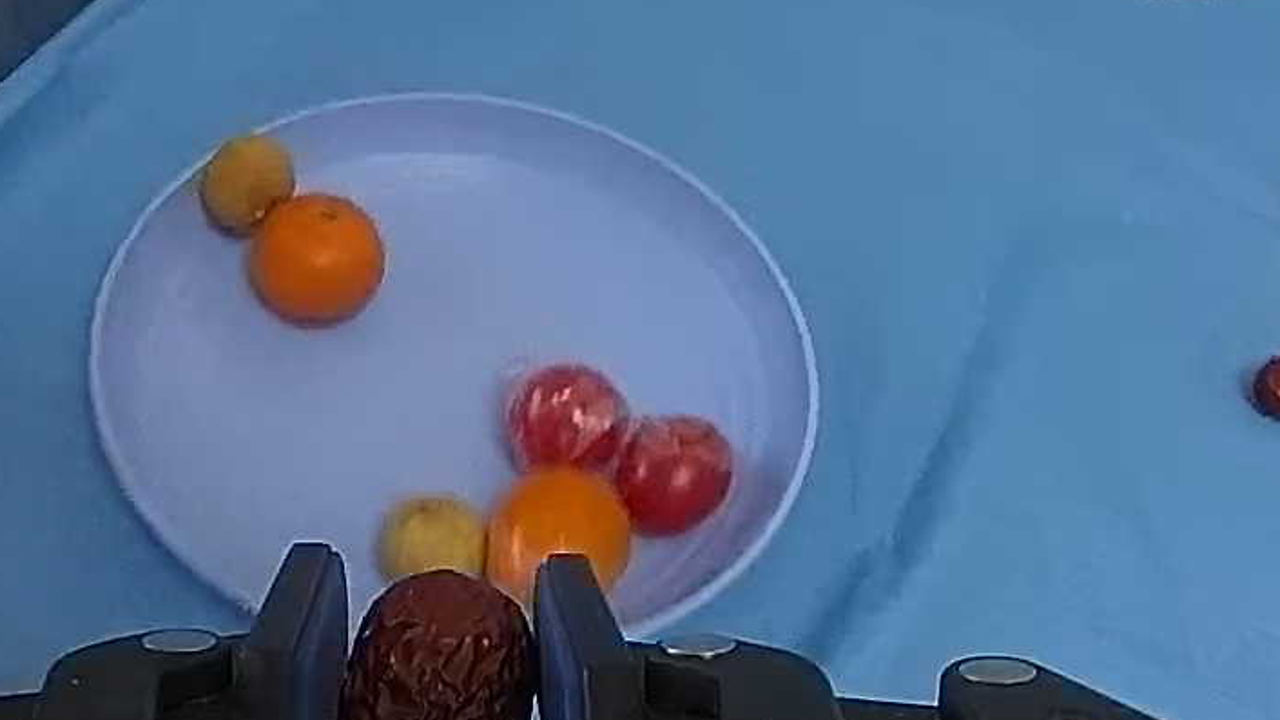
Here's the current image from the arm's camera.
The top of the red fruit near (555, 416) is 3 cm above the table.
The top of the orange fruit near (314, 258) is 3 cm above the table.
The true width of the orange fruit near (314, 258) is 4 cm.
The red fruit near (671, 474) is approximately 3 cm in width.
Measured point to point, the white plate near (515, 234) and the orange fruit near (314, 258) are 7 cm apart.
